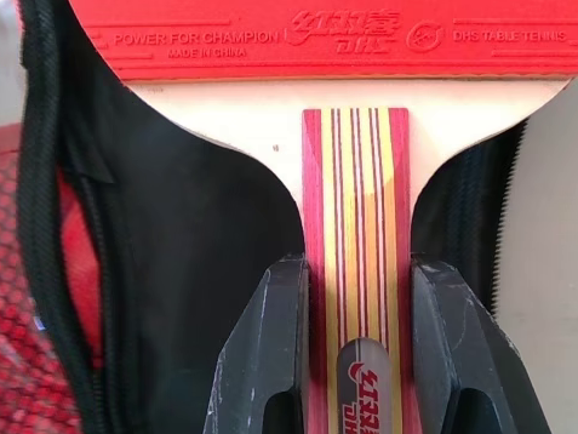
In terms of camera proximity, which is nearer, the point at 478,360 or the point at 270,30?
the point at 478,360

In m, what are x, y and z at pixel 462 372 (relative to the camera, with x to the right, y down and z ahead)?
(0.028, 0.025, 0.074)

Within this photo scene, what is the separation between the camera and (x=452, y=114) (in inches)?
4.34

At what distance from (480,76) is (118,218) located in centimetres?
12.1

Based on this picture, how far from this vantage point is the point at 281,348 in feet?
0.259

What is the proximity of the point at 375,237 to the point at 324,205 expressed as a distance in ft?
0.044

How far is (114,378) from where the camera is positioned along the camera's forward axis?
0.155 meters

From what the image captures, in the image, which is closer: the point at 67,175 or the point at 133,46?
the point at 133,46

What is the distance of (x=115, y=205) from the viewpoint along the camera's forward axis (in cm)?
16.6

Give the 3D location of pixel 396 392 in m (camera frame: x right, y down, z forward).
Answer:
(0.025, 0.040, 0.107)

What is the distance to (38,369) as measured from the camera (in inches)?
6.28

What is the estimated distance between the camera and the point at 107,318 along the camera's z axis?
0.159 meters

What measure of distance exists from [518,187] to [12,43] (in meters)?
0.180

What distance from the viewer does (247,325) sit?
0.087 m

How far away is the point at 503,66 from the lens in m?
0.109

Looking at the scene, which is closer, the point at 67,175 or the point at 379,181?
the point at 379,181

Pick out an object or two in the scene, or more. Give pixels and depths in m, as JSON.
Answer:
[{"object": "ping-pong paddle", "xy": [350, 5], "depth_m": 0.108}]
